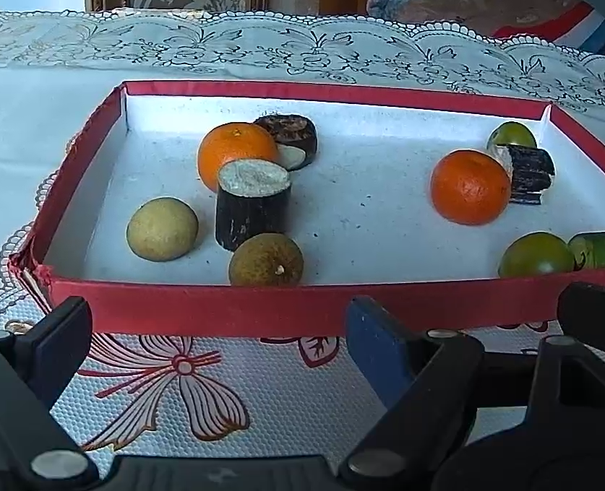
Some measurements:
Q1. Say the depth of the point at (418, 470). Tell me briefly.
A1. Roughly 6.6 cm from the viewpoint.

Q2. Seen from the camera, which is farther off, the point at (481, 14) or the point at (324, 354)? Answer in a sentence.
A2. I think the point at (481, 14).

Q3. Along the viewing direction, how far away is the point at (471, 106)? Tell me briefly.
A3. About 36.2 cm from the camera.

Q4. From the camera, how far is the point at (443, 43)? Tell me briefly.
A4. About 58.6 cm.

